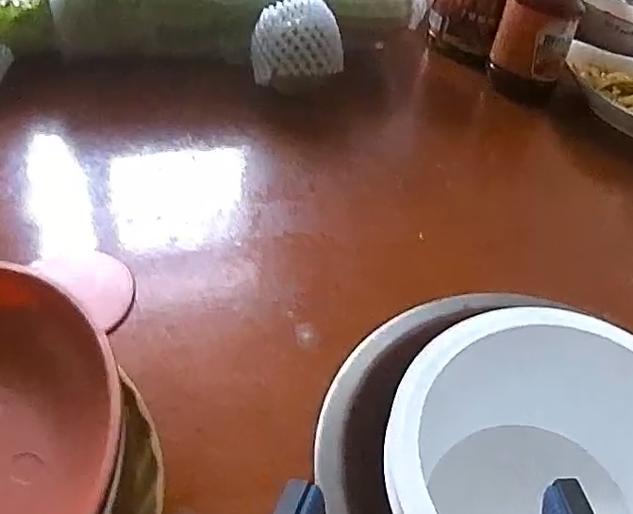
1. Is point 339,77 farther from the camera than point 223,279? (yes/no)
yes
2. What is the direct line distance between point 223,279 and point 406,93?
Looks like 0.234 m.
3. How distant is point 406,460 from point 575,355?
I'd say 0.077 m.
